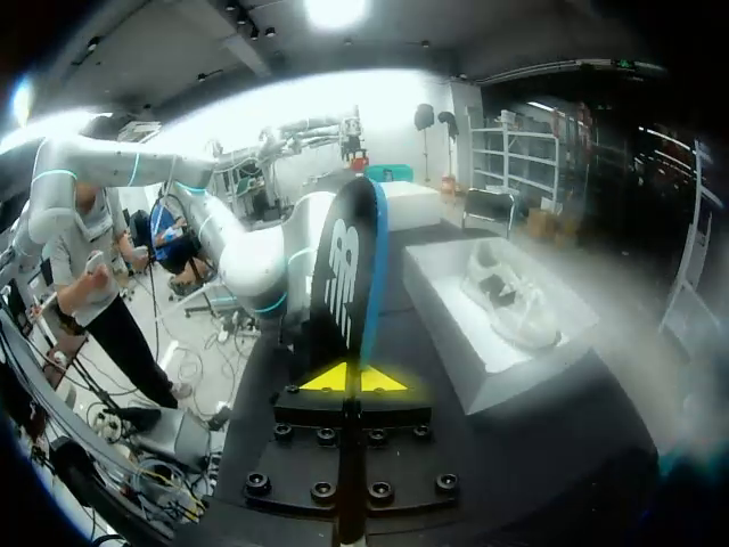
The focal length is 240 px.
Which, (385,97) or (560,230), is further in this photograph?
(385,97)

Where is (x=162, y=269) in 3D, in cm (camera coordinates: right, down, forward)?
(-313.1, -8.8, 294.1)

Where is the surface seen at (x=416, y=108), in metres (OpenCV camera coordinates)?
(1.068, -2.988, 3.487)

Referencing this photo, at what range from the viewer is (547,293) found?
1.313 ft

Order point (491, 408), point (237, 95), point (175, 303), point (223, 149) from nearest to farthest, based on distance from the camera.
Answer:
point (491, 408), point (223, 149), point (175, 303), point (237, 95)

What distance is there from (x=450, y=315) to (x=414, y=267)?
0.181 m

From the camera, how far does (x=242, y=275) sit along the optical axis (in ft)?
0.985

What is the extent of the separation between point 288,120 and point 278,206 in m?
2.218

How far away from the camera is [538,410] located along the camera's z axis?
24.6 centimetres

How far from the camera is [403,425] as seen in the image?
0.235 ft

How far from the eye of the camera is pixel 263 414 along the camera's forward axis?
0.318 metres

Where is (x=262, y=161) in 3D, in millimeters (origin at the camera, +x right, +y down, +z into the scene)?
(-607, -730, 1340)

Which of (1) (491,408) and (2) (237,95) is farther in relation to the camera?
(2) (237,95)

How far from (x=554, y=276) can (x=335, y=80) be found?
447.9 cm

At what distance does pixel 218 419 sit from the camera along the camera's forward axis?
94.1 cm

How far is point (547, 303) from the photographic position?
1.153 feet

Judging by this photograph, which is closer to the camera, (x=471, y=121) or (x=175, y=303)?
(x=175, y=303)

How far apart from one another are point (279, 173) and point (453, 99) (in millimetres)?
3520

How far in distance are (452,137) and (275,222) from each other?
3435mm

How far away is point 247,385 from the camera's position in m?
0.370

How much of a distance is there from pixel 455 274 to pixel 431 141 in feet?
13.585

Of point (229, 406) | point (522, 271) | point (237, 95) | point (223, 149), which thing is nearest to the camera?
point (522, 271)

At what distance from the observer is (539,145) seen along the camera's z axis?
2.316 meters
